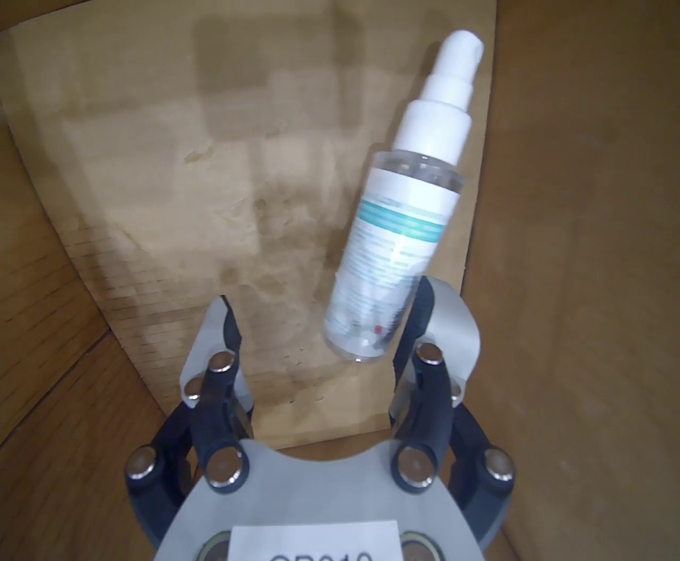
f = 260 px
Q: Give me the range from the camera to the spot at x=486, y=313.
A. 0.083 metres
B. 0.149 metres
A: B
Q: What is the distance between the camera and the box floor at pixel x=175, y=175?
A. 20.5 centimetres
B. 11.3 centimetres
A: B
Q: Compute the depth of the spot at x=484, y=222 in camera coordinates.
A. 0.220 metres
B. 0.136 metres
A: B
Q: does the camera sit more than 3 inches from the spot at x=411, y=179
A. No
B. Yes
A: B
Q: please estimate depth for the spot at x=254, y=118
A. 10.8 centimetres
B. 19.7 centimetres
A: A
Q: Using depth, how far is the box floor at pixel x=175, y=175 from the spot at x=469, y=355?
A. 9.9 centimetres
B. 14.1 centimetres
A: B
